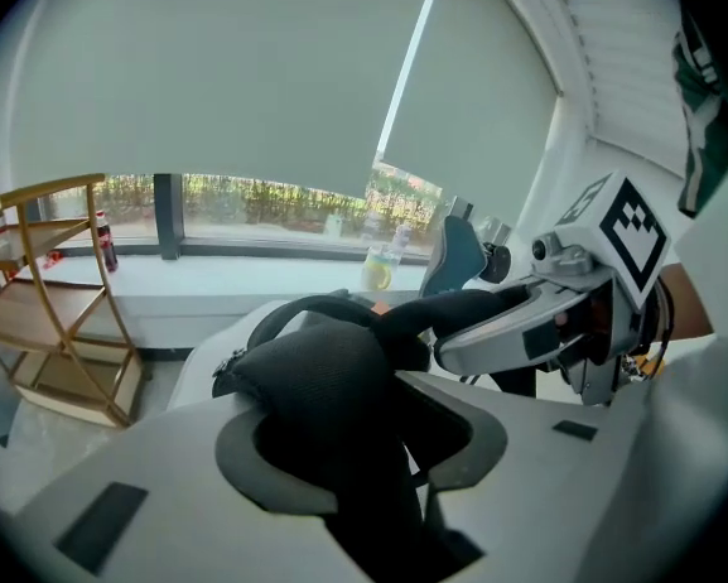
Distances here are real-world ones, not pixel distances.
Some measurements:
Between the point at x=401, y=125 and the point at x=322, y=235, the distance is 755mm.
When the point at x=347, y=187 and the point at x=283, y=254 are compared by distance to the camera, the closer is the point at x=347, y=187.
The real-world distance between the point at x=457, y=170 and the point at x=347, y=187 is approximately 779mm.
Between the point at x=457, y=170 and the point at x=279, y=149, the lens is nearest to the point at x=279, y=149.
